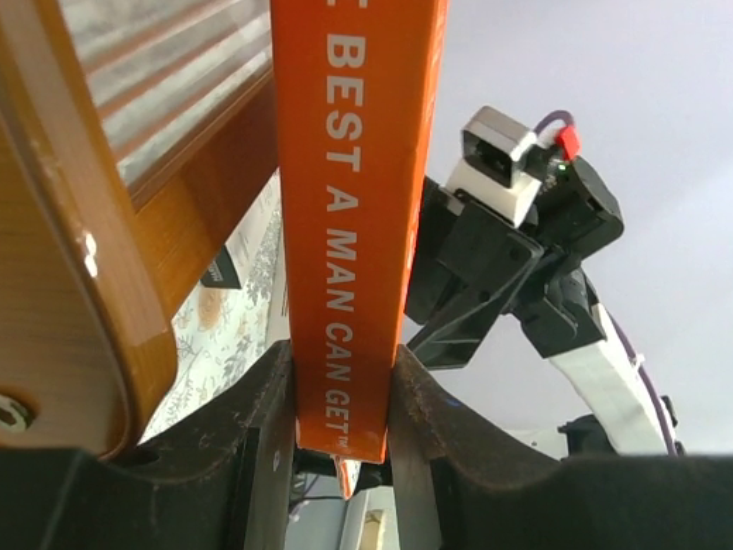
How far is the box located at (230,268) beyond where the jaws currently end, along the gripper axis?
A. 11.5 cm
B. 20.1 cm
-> B.
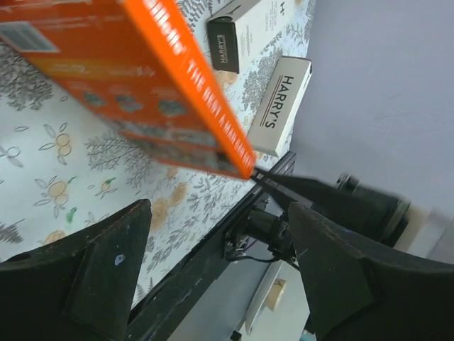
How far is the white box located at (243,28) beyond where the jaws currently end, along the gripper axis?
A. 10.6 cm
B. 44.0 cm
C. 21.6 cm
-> C.
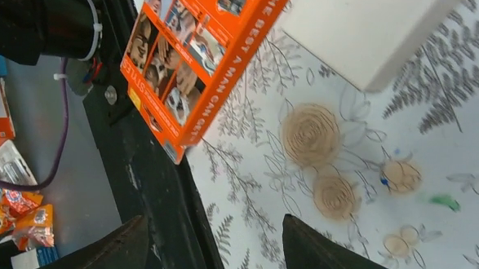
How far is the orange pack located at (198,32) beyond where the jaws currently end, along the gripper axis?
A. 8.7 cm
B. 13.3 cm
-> B.
